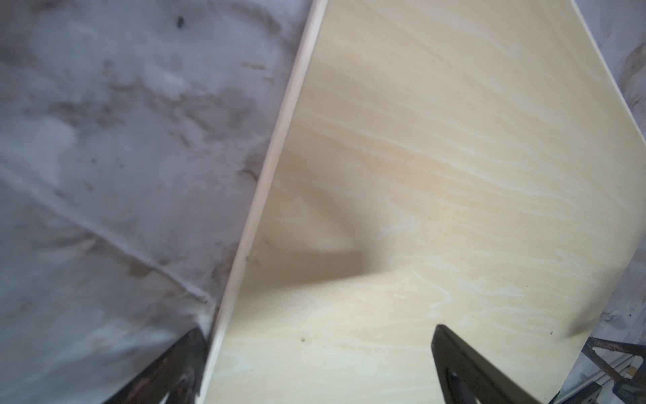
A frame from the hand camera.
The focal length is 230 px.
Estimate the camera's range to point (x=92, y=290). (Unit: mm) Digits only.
75
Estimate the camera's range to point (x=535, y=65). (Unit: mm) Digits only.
129
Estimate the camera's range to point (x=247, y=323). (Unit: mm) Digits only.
100
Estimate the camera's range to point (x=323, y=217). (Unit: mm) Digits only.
102
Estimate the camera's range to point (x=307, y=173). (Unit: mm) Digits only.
94
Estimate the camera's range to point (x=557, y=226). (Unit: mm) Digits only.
188
